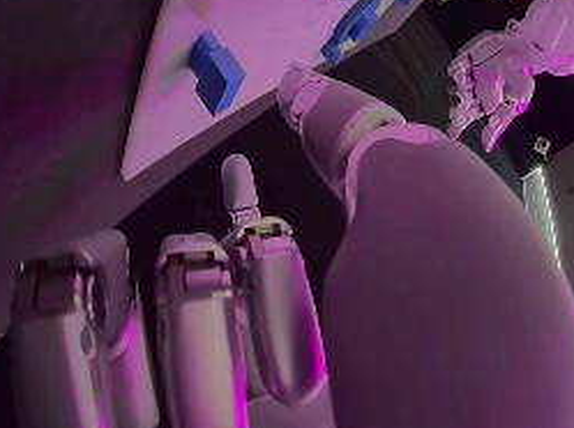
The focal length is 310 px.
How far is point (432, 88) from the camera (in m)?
1.85
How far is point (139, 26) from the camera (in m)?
0.10
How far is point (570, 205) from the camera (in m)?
2.07
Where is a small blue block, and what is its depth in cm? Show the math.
Pixel: (217, 72)
Edges: (196, 90), (232, 54)
Size in the image = sqrt((232 - 196)^2 + (90 - 54)^2) = 51 px
Physical size: about 2.2 cm
Distance = focal length * physical size / size in the image = 310 * 2.2 / 51 = 13.4 cm
